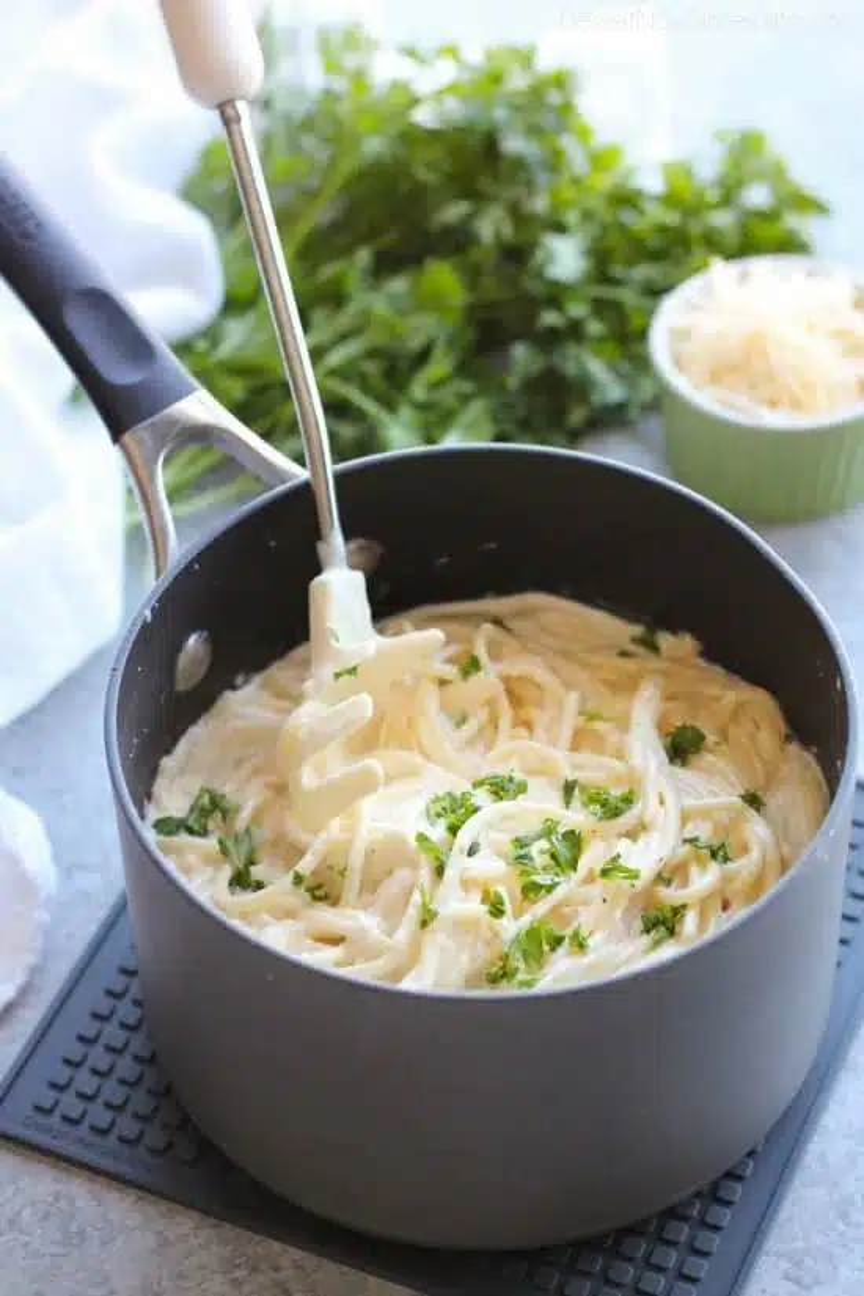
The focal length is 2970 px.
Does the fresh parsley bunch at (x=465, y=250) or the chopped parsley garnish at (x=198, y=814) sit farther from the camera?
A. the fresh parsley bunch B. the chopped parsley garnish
A
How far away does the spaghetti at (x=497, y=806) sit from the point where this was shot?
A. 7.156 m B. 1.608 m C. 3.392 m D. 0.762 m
D
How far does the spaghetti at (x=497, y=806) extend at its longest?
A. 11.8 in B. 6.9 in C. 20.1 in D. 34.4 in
B
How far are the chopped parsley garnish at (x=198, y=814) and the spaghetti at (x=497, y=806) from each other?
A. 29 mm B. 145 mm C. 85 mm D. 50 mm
C
